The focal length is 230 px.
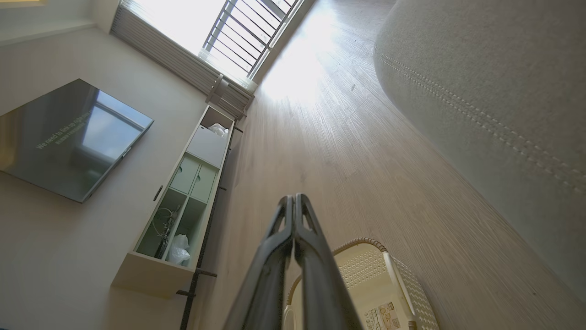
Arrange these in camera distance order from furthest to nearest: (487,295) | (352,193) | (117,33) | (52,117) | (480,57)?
(117,33), (52,117), (352,193), (487,295), (480,57)

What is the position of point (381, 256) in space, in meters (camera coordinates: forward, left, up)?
(0.471, -0.184, -0.191)

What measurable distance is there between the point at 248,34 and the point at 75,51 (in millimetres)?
2070

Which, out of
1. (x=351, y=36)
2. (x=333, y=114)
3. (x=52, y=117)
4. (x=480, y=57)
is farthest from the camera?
(x=52, y=117)

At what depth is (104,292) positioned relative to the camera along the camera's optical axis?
1251mm

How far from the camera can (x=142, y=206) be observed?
67.51 inches

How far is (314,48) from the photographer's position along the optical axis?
6.300 feet

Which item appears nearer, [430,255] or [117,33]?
[430,255]

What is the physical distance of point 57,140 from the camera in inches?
61.77

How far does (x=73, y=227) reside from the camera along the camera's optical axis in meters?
1.354

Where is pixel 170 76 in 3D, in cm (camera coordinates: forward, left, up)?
(318.6, 171.7, 123.7)

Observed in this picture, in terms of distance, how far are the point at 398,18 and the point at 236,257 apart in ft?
4.222

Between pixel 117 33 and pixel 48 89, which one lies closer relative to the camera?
pixel 48 89

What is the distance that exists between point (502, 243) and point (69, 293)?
1822 millimetres

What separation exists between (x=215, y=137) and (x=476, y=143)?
2304 mm

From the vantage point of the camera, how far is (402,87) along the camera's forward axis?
0.321 meters

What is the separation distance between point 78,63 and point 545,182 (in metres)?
3.359

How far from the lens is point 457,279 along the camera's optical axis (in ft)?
1.399

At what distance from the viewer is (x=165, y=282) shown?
4.133 ft

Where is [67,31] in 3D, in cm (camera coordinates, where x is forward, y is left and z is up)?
(249.4, 259.3, 153.5)

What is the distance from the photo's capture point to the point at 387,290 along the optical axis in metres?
0.508

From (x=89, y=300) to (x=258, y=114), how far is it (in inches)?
78.40

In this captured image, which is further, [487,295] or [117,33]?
[117,33]
